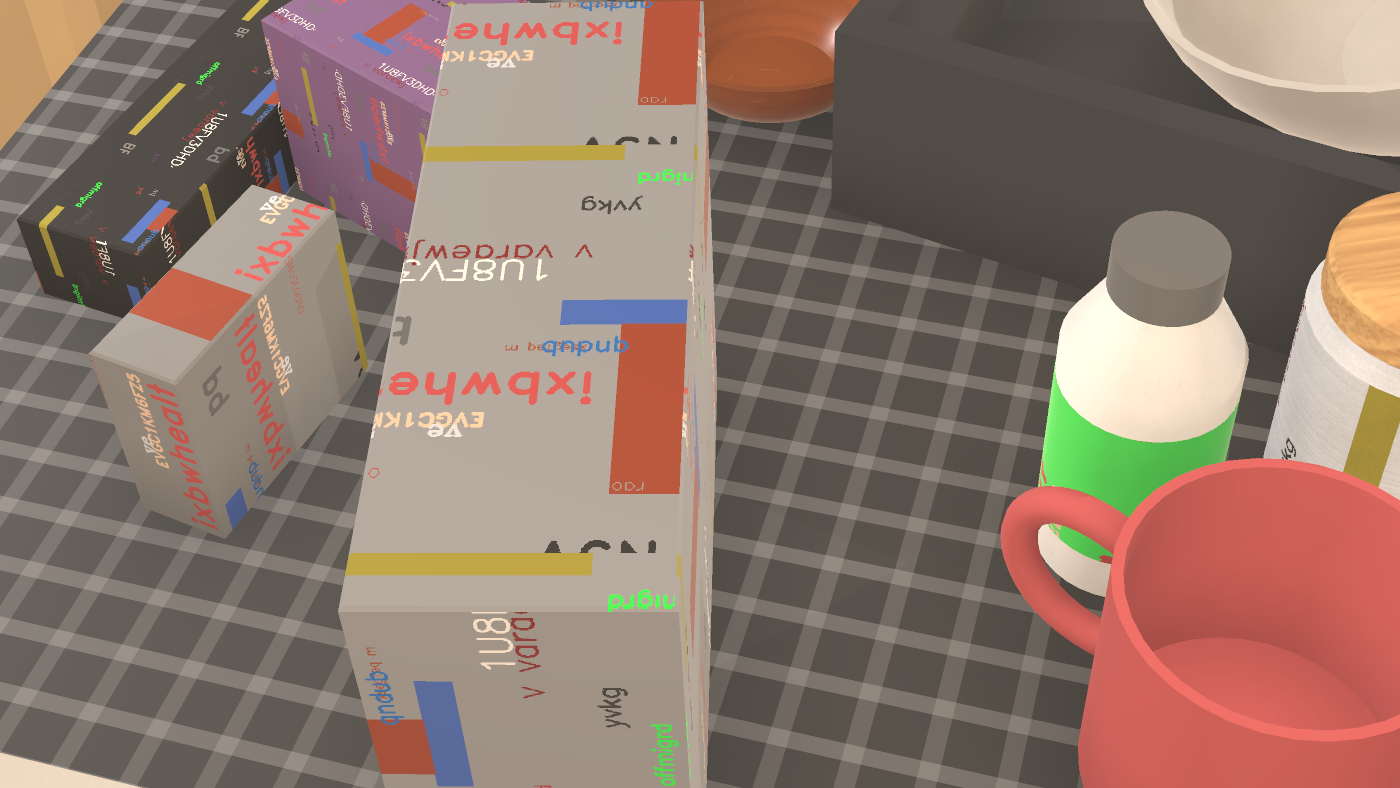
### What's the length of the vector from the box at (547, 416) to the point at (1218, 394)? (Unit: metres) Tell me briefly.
About 0.191 m.

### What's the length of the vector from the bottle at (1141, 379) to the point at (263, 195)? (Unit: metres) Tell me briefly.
About 0.267 m.

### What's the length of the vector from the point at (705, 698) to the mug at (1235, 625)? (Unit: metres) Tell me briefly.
About 0.150 m.

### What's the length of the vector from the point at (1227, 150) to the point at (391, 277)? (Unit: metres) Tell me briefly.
About 0.276 m.

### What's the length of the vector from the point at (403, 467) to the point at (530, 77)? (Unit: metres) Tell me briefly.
About 0.134 m.

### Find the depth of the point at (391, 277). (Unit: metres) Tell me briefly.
Around 0.676 m.

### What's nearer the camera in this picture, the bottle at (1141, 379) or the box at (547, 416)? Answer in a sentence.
The box is closer.

